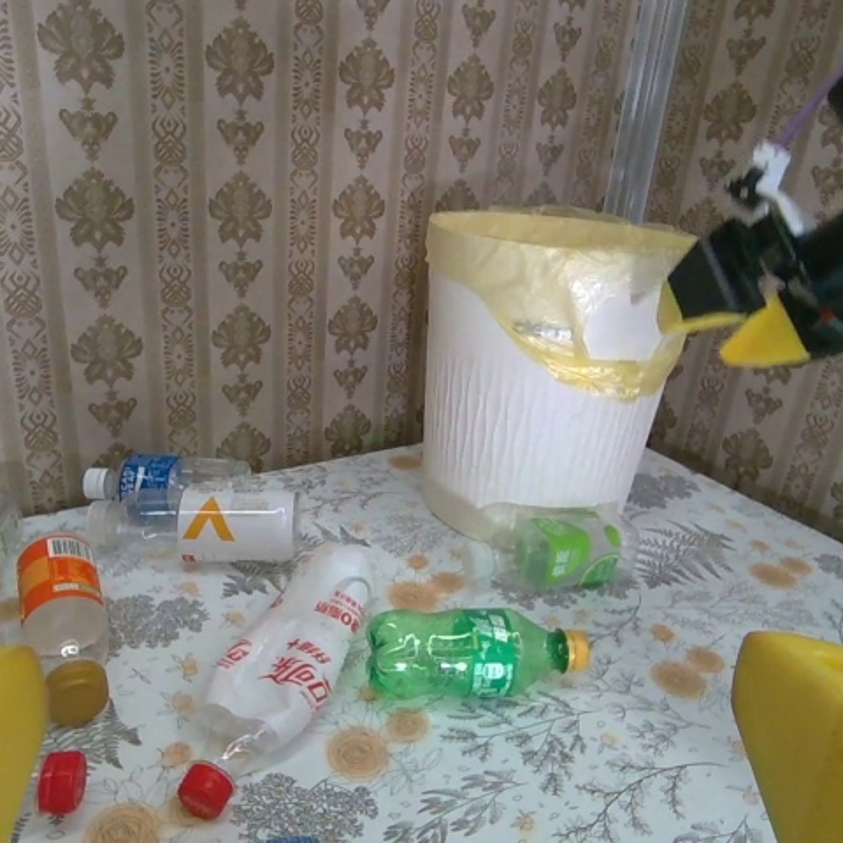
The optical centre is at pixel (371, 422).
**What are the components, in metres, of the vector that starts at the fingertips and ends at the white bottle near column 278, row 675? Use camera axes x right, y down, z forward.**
(-0.064, 0.134, 0.361)

